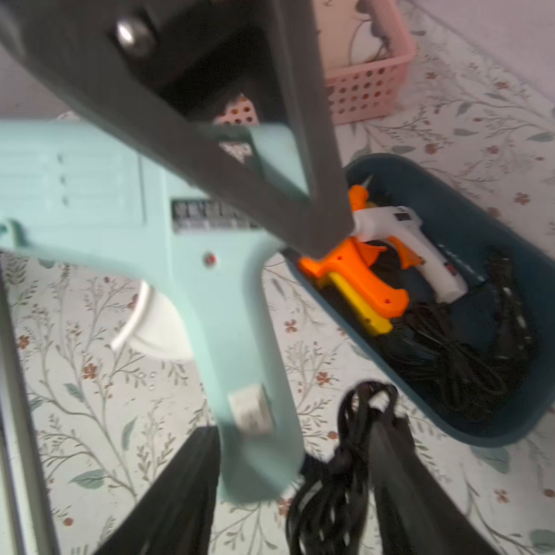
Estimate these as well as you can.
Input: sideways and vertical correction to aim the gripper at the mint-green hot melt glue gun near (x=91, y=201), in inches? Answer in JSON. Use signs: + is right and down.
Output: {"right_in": -2.1, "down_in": -2.6}
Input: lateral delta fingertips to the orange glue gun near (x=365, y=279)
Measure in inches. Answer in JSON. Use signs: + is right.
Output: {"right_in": 2.5}
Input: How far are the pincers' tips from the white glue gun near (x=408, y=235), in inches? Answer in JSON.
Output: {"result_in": 10.2}
